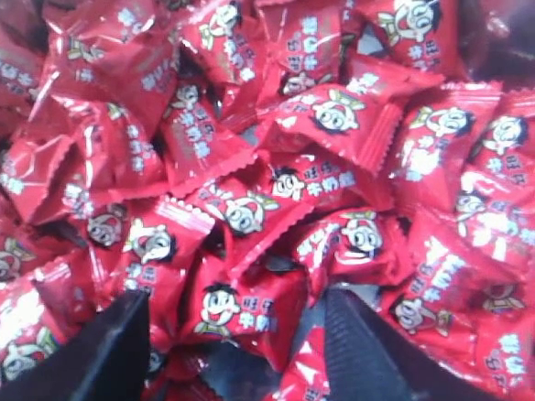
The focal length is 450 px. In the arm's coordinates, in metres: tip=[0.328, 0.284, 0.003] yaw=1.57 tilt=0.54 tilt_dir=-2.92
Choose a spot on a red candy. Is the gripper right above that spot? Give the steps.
Red candy: at (445, 121)
Going straight down, the gripper lands at: (241, 318)
Offset right in the image: about 0.057 m
Offset up in the image: about 0.056 m
Image right, in the arm's axes = (cos(yaw), sin(yaw)) = (cos(1.57), sin(1.57)) = (0.001, 1.000)
Image up, in the arm's axes = (-sin(yaw), cos(yaw)) = (-1.000, 0.001)
Move = offset right * image right + offset up * image up = 0.057 * (0.001, 1.000) + 0.056 * (-1.000, 0.001) = (-0.056, 0.057) m
Goal = tip + move = (0.328, 0.284) + (-0.056, 0.057) = (0.272, 0.341) m
Length of the move = sqrt((-0.056)^2 + 0.057^2) = 0.080 m
Lined up (within 0.02 m)? 0.080 >= 0.02, so no
